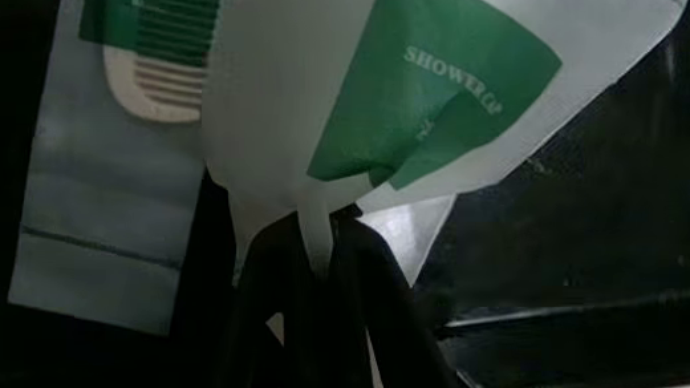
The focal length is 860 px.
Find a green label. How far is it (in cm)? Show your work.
Pixel: (447, 73)
Edges: (406, 185), (481, 0)
Span in pixels = √((481 - 406)² + (185 - 0)²) = 200 px
Real span ≈ 2.5 cm
Depth = focal length × real span / span in pixels = 860 × 2.5 / 200 = 10.8 cm
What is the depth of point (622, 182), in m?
0.198
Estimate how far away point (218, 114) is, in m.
0.119
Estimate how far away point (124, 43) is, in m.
0.190
